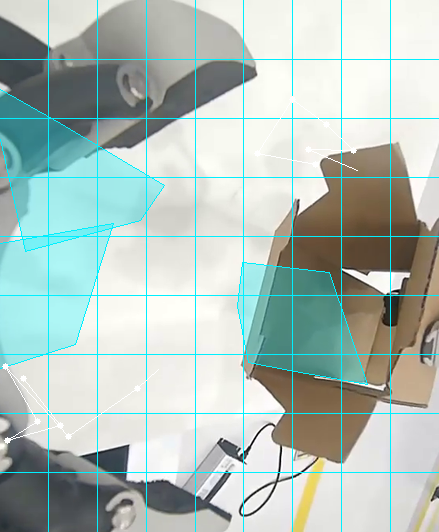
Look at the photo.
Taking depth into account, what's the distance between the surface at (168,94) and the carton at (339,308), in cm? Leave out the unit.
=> 19.7
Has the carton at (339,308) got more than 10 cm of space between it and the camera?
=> yes
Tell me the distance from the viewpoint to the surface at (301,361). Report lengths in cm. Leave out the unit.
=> 22.6
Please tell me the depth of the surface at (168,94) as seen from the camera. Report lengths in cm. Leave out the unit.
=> 9.1
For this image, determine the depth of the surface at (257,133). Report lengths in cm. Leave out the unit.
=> 41.3
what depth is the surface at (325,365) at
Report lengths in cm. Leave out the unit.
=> 24.7
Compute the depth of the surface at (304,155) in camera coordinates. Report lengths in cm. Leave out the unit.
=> 45.4
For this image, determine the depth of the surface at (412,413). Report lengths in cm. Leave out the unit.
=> 216.0
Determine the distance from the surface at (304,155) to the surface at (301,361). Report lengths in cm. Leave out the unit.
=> 29.7
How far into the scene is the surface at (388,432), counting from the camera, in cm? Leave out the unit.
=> 206.0
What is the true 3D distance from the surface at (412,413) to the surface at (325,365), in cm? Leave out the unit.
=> 235.4
